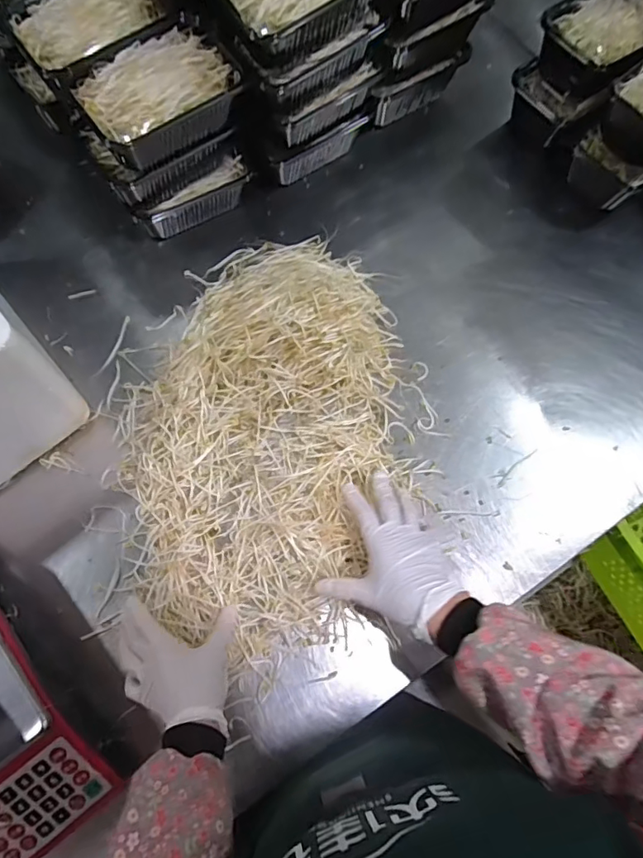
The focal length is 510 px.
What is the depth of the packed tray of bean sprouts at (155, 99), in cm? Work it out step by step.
Endpoints: (104, 139), (221, 54)
Actual span ≈ 16.4 cm
Span in the image = √((221 − 104)² + (139 − 54)²) = 145 px
Distance from the camera = focal length × actual span ÷ span in the image = 510 × 16.4 ÷ 145 = 57.7 cm
